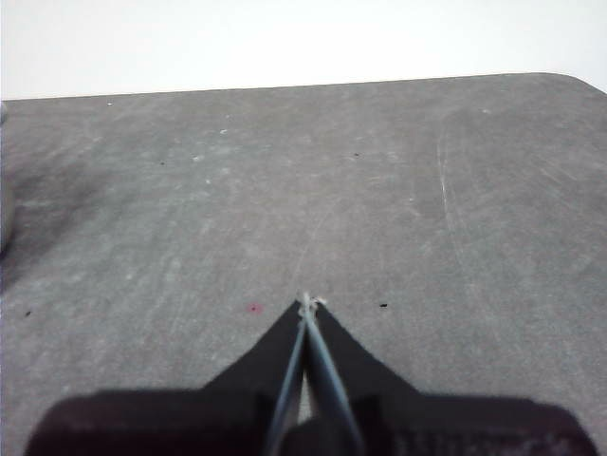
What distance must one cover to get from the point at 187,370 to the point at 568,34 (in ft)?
2.44

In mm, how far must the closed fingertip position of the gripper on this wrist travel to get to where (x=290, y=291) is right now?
173

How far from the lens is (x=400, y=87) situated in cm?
68.7

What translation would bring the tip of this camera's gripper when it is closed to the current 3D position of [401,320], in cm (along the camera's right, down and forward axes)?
(5.9, 3.5, 14.4)

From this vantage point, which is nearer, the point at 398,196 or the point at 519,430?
the point at 519,430

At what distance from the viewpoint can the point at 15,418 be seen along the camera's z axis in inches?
9.12

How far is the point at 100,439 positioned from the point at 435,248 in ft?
1.02

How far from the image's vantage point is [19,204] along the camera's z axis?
16.73 inches

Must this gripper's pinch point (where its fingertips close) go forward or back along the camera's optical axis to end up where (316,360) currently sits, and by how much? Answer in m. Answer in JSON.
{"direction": "back", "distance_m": 0.029}

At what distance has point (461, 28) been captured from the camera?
66.7cm

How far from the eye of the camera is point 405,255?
1.093 feet

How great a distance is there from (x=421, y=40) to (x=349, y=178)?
0.36 metres

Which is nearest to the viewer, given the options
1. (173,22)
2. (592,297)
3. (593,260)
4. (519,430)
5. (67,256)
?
(519,430)

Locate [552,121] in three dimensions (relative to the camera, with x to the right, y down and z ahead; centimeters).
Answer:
(30.2, -13.2, 53.8)

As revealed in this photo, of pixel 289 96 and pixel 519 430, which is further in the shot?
pixel 289 96

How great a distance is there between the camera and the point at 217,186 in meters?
0.44

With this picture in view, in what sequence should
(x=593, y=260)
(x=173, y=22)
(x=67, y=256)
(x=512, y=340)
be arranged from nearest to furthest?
(x=512, y=340) < (x=593, y=260) < (x=67, y=256) < (x=173, y=22)

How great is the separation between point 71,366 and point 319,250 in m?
0.18

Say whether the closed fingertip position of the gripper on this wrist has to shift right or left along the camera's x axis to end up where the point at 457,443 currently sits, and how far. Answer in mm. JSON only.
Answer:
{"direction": "right", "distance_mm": 18}

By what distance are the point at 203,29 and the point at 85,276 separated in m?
0.48

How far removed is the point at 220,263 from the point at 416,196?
194mm

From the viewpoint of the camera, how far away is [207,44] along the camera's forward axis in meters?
0.68

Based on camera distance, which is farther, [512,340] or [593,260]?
[593,260]

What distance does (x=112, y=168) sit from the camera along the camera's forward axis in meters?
0.48

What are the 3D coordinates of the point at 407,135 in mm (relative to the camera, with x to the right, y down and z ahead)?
(118, -112, 526)

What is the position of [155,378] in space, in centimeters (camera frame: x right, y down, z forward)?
(-9.1, 8.8, 25.0)

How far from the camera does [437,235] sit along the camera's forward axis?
353mm
